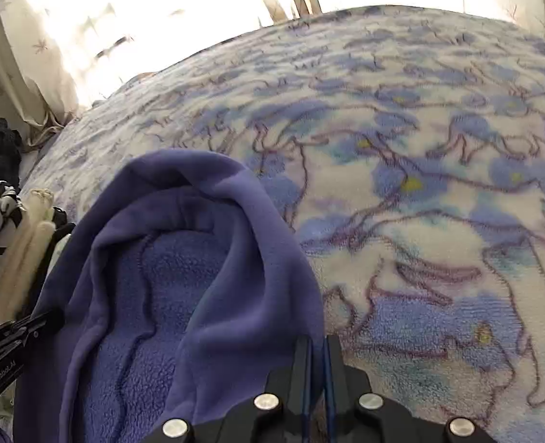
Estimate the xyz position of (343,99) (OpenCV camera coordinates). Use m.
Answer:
(0.070, -0.132, 0.291)

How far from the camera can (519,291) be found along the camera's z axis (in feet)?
0.389

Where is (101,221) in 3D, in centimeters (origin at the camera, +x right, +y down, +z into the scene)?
(-13.4, -0.5, 20.4)

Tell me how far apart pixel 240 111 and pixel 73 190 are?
31.8 cm

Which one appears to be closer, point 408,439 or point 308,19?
point 408,439

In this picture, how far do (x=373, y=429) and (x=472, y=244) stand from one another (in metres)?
0.137

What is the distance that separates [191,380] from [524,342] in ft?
0.558

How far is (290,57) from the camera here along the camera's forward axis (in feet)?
1.494

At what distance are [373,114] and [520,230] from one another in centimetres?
17.0

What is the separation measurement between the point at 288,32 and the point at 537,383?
748 millimetres

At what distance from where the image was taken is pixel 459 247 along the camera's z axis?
0.492 ft

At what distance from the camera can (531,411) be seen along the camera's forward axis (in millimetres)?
78

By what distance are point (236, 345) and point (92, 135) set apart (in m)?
0.692

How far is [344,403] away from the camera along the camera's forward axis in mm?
67

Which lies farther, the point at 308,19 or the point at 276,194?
the point at 308,19

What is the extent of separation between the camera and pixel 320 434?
11.0 cm

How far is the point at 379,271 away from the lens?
0.525 ft

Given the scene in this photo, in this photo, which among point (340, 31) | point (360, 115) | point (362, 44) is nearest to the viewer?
point (360, 115)

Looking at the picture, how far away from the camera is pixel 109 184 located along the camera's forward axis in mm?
204

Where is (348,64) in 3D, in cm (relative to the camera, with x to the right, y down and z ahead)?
(9.4, -22.1, 35.9)

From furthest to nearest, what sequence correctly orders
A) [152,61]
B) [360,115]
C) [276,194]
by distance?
1. [152,61]
2. [360,115]
3. [276,194]

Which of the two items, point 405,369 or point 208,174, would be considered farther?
point 208,174

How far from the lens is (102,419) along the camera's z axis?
0.440ft
